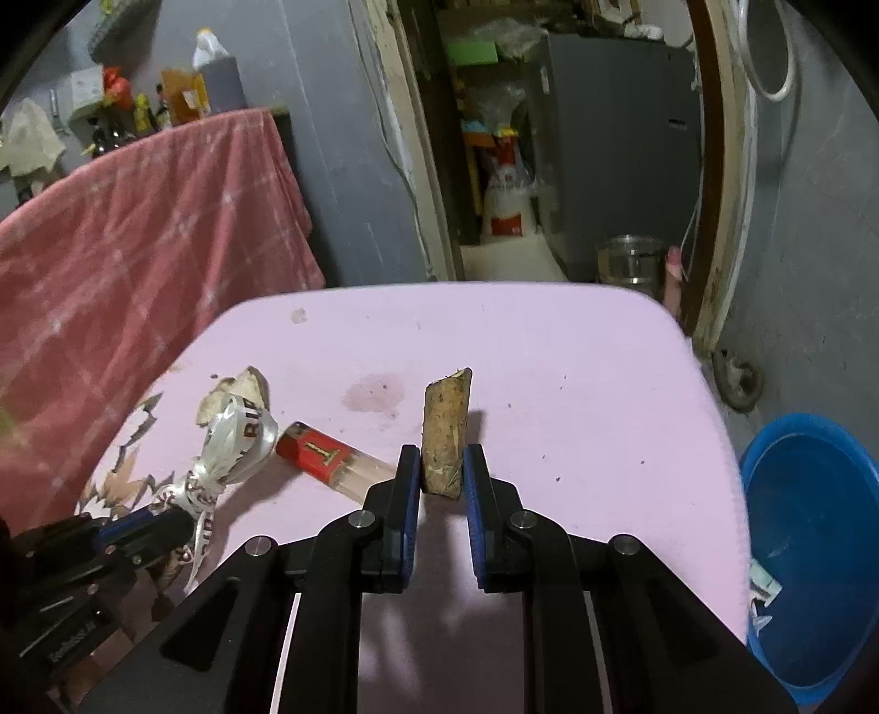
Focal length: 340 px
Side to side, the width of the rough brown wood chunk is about 1.7 cm.
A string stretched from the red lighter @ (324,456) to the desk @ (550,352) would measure 13.8 cm.
